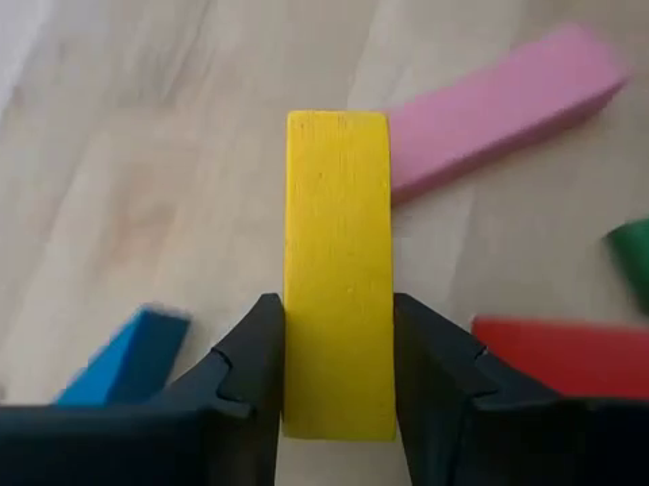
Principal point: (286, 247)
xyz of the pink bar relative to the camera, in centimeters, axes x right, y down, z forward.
(6.1, -3.9, 12.4)
